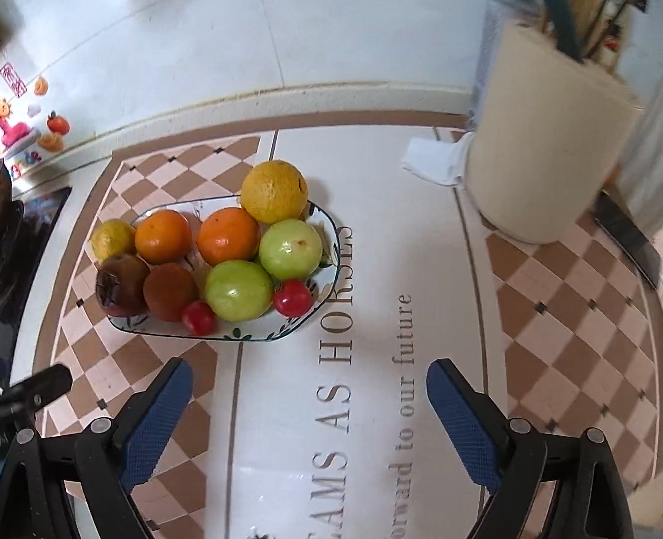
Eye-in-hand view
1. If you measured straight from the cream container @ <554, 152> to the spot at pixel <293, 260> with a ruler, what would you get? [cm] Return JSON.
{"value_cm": 24.3}
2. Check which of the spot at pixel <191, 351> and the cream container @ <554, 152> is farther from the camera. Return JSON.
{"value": "spot at pixel <191, 351>"}
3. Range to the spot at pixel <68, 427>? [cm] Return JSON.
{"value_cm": 23.1}
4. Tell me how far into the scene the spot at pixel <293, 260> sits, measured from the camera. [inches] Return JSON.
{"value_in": 9.6}
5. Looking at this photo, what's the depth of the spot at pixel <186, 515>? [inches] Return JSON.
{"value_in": 7.7}
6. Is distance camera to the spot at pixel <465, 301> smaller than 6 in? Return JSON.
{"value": false}
